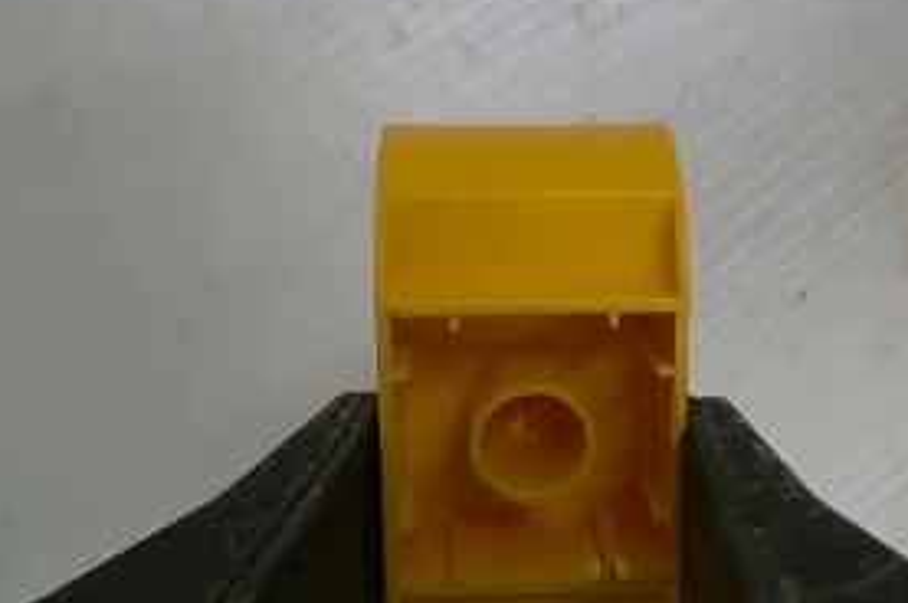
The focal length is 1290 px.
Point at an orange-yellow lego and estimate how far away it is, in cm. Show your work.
Position in the image: (529, 257)
Edges: (381, 394), (686, 394)
Span in pixels = 686 - 381 = 305 px
Actual span ≈ 3.1 cm
Depth = focal length × actual span / span in pixels = 1290 × 3.1 / 305 = 13.1 cm
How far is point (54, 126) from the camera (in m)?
0.231
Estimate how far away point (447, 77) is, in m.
0.240
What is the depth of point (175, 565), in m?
0.094
